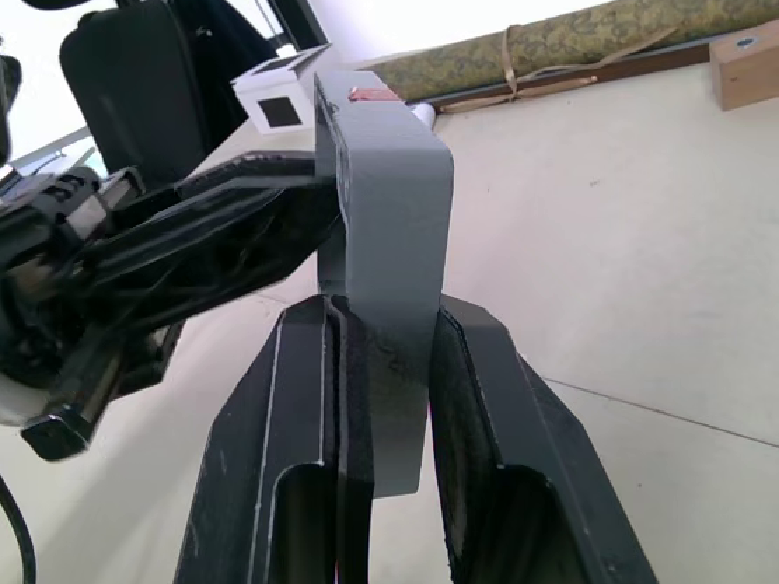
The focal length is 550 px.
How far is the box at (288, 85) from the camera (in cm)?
67.8
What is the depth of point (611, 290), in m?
0.277
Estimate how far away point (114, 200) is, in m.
0.162
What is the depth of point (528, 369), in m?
0.075
